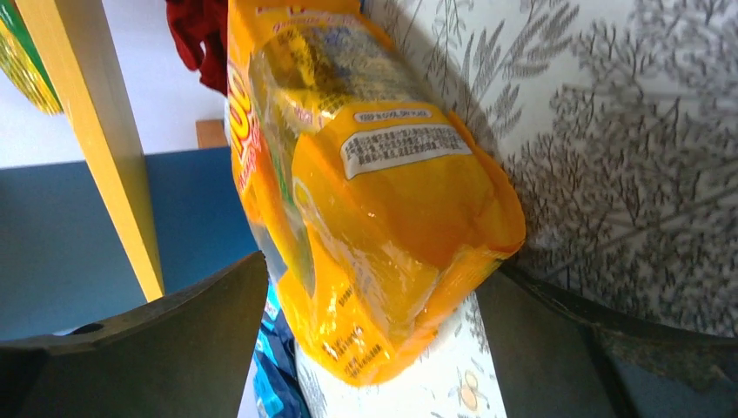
camera depth of the spot at (157, 171): 16.7 inches
distance between the spot at (92, 245) and the spot at (144, 49): 14.4 inches
sensor-to-spot at (687, 380) distance: 2.0 inches
